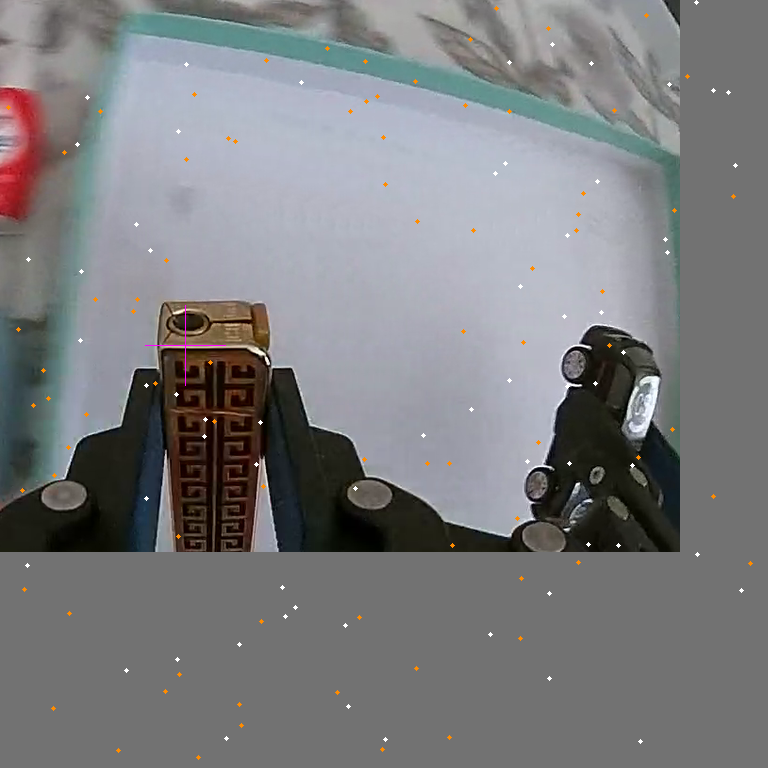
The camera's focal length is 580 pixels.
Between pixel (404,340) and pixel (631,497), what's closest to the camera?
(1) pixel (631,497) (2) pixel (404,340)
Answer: 1
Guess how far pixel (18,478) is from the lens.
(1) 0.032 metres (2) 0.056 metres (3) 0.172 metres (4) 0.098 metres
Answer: 3
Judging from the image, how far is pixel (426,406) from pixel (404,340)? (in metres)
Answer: 0.029 metres.
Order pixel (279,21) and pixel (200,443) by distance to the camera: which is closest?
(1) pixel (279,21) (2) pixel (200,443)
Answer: 2
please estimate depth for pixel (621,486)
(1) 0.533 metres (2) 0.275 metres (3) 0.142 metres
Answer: 3
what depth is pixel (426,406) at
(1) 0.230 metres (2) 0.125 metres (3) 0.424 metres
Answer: 1
